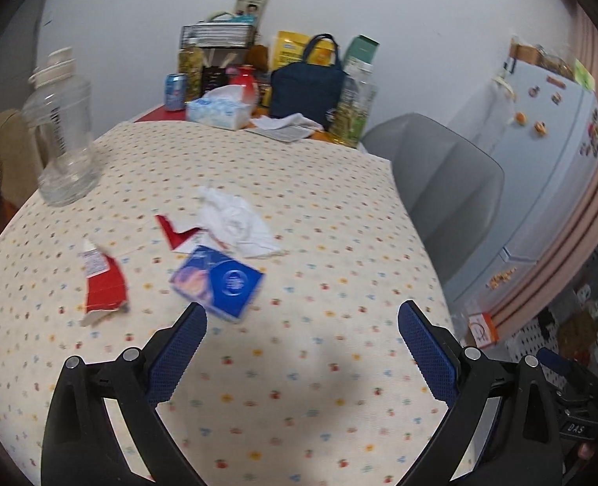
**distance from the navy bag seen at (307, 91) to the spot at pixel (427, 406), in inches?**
27.1 inches

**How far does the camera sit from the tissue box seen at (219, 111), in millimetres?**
458 millimetres

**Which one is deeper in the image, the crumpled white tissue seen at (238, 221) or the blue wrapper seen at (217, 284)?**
The crumpled white tissue

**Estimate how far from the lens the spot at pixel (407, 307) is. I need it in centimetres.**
10.1 centimetres

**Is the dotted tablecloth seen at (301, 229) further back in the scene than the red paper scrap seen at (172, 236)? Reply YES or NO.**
YES

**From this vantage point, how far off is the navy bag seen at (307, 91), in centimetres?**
55.4 centimetres

